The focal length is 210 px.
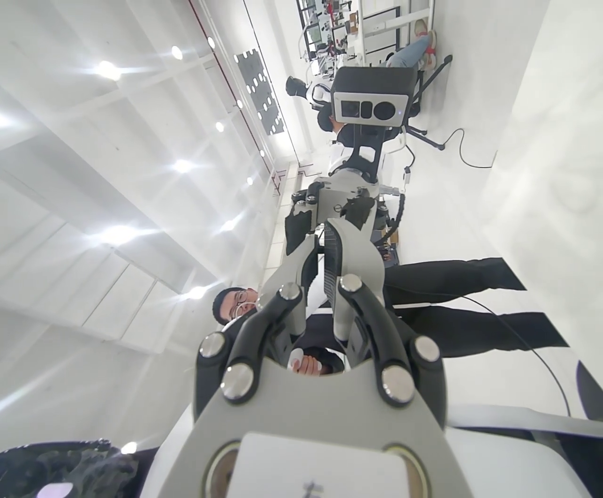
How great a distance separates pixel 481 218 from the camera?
0.44 metres

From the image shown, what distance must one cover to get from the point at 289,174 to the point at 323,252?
7495mm

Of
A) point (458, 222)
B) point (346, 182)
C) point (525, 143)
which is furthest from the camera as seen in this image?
point (458, 222)

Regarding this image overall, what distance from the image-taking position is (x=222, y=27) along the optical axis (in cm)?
510.4

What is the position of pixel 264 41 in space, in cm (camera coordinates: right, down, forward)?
(-135.0, -471.1, 516.6)

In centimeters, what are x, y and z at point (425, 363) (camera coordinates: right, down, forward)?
(3.3, 4.1, 6.5)

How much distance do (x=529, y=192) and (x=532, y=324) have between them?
0.77 meters

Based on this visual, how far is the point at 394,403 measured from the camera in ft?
0.17

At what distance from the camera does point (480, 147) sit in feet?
4.96

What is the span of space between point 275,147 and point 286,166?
2.378 ft

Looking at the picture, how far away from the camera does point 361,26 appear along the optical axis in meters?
1.83

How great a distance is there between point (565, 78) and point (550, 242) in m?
0.20

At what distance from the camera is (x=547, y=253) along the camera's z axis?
11.85 inches

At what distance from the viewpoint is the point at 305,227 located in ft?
0.61

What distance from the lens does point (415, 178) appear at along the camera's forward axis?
3.02 metres

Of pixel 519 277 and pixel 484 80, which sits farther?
pixel 484 80

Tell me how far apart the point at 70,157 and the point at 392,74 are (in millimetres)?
5066

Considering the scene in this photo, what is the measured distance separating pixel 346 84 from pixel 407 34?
3065mm

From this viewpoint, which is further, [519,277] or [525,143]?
[519,277]

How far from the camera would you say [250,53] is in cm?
537.5

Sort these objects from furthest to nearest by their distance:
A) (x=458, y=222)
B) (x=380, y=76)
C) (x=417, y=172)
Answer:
(x=417, y=172), (x=458, y=222), (x=380, y=76)

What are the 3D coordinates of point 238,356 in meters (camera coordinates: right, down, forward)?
(-0.025, 0.037, 0.063)
